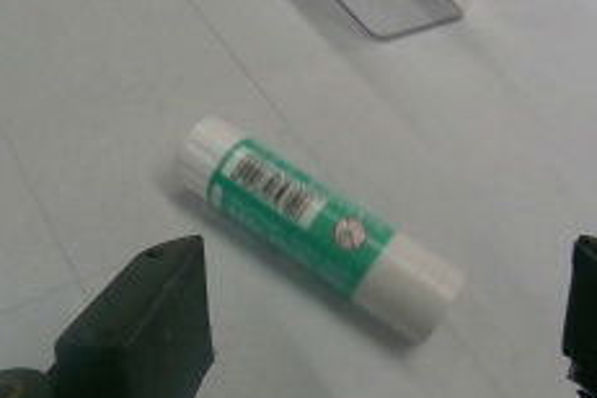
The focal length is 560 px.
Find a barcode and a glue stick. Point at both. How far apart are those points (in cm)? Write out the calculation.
Barcode: pixel (282, 192), depth ≈ 17.1 cm
Glue stick: pixel (396, 280), depth ≈ 16.5 cm
Gap in the image plane ≈ 4.3 cm
Depth gap = 17.1 − 16.5 = 0.6 cm
Distance = √(gap in the image plane² + depth gap²) = √(4.3² + 0.6²) = 4.3 cm
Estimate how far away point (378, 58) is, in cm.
24.9
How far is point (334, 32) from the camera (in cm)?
25.2
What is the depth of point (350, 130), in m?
0.223
